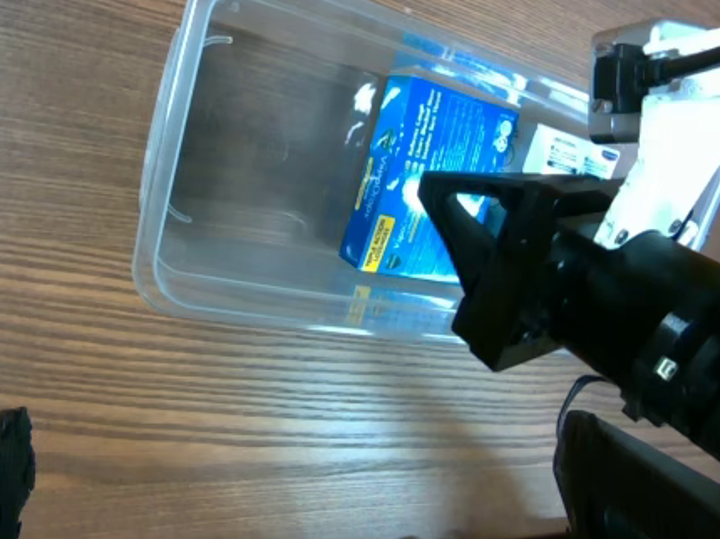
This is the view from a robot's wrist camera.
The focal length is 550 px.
How far is the blue box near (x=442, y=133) displaced sideways from the gripper fingers? Report lengths in mm.
Right by 83 millimetres.
How far in front of the end effector tip, along its axis, is the blue box? Report lengths in mm.
236 millimetres.
